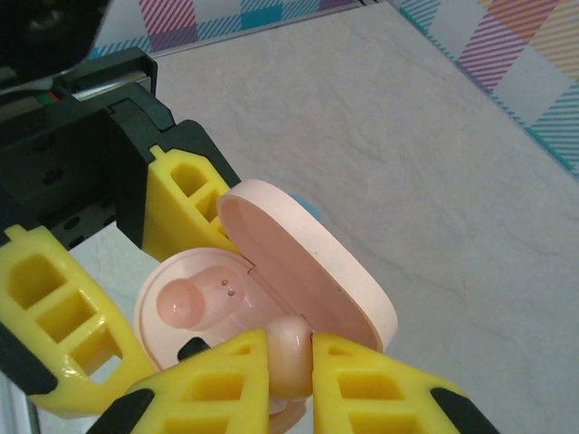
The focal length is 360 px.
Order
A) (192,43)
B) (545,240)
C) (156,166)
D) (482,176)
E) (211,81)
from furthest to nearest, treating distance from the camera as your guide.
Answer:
(192,43) → (211,81) → (482,176) → (545,240) → (156,166)

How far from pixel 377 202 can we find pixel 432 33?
410mm

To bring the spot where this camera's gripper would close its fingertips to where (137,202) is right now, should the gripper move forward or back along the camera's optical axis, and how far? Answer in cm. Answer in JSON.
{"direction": "forward", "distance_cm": 4.4}

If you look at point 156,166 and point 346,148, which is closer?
point 156,166

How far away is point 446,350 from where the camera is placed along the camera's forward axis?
1.234 ft

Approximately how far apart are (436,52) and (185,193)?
64.5cm

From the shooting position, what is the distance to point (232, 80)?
0.549 meters

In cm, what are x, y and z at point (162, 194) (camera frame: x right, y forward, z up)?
(-4.2, 12.2, 0.8)

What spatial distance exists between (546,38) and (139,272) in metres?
0.624

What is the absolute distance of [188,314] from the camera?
10.8cm

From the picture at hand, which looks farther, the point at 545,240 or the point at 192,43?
the point at 192,43

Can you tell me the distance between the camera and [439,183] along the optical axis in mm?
482

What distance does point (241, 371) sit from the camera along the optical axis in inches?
2.75

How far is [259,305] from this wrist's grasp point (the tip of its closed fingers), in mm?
21

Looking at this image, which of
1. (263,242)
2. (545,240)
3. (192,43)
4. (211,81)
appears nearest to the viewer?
(263,242)

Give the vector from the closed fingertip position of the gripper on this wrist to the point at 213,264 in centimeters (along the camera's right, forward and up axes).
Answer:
(-2.4, 1.9, 2.1)

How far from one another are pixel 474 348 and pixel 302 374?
1.220 ft

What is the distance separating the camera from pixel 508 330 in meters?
0.391

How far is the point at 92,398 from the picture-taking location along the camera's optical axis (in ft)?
0.281

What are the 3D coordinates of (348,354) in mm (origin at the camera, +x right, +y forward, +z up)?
(14, 77, -30)

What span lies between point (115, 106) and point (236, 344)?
92 millimetres

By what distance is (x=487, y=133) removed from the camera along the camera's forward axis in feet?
1.756

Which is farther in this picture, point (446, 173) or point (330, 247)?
point (446, 173)

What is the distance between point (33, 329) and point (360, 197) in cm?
41.3

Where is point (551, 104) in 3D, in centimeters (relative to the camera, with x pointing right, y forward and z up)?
(39.4, 52.1, 16.9)

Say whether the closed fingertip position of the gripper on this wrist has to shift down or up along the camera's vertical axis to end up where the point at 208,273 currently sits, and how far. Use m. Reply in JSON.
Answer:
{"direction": "up", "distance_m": 0.018}

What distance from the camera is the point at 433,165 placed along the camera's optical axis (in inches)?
19.54
